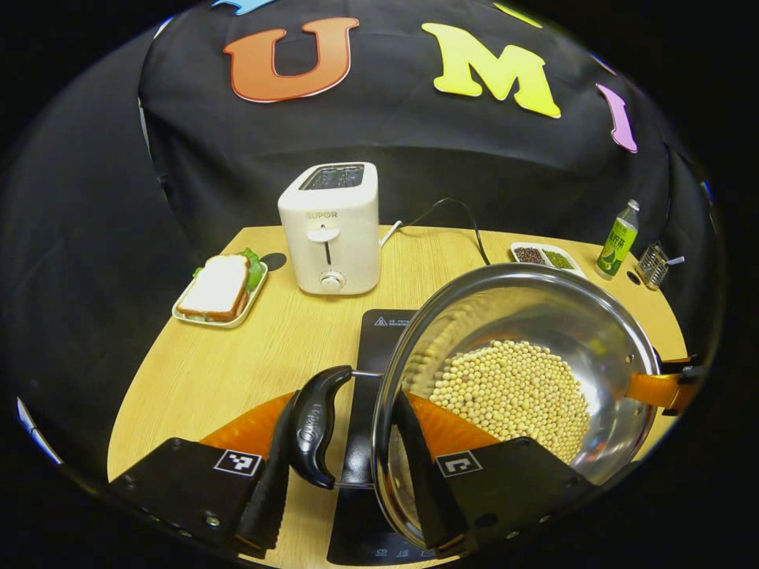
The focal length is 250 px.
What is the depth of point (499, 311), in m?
0.194
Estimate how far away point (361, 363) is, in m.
0.221
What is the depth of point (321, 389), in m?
0.127
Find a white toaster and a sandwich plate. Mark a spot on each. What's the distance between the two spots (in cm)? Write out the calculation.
White toaster: at (329, 204), depth ~ 25.9 cm
Sandwich plate: at (234, 322), depth ~ 29.7 cm
Difference in the image plane ~ 20.0 cm
Depth difference = 29.7 - 25.9 = 3.8 cm
Straight-line distance = sqrt(difference in the image plane**2 + depth difference**2) = sqrt(20.0**2 + 3.8**2) = 20.4 cm
